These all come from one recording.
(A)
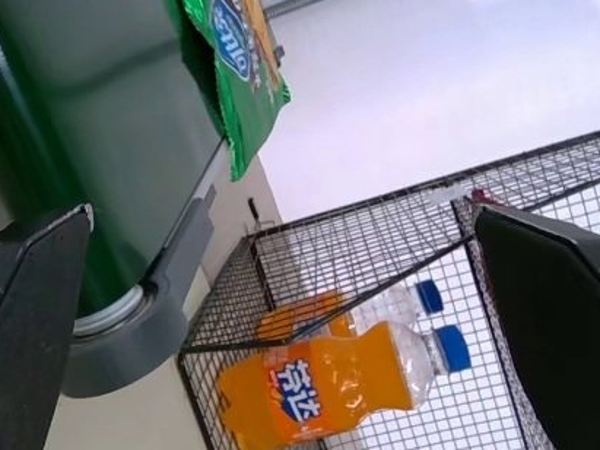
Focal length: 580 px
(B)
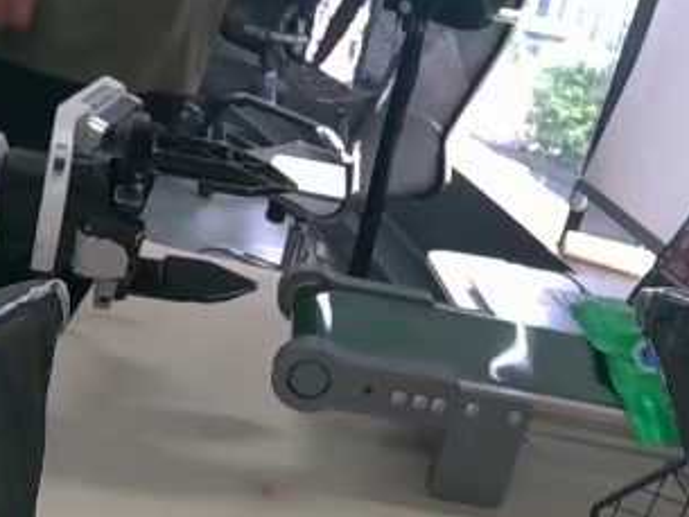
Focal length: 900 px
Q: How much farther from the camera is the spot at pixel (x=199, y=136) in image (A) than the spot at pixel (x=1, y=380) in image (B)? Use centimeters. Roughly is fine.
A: 17
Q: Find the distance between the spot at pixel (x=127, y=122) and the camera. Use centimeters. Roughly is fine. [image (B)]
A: 42
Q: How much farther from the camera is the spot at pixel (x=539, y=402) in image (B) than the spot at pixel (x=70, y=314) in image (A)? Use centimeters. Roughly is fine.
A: 39
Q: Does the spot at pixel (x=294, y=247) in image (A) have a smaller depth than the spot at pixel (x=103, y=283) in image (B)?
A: No.
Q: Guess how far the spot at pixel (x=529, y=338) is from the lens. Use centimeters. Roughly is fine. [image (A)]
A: 9
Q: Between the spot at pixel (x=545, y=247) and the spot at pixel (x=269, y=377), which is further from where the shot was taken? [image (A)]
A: spot at pixel (x=269, y=377)
